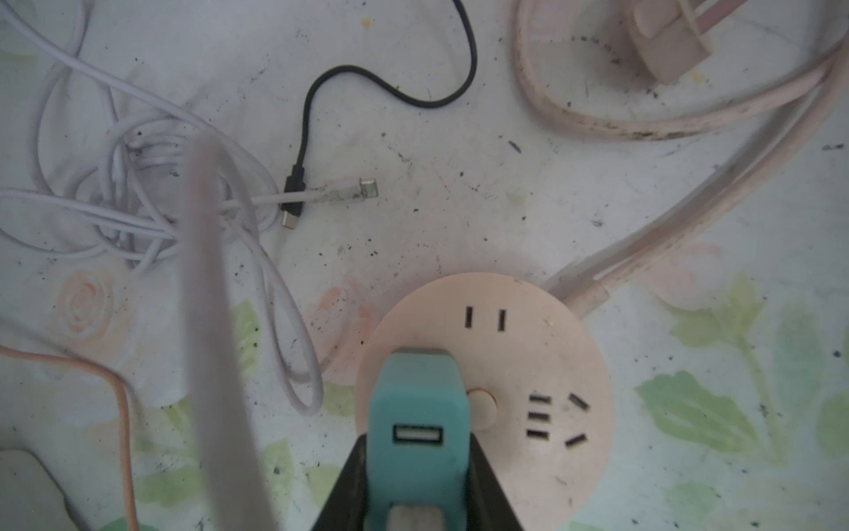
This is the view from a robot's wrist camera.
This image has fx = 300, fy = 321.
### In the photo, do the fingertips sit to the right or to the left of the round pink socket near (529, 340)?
Left.

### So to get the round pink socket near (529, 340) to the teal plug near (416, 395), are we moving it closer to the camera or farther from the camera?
Closer.

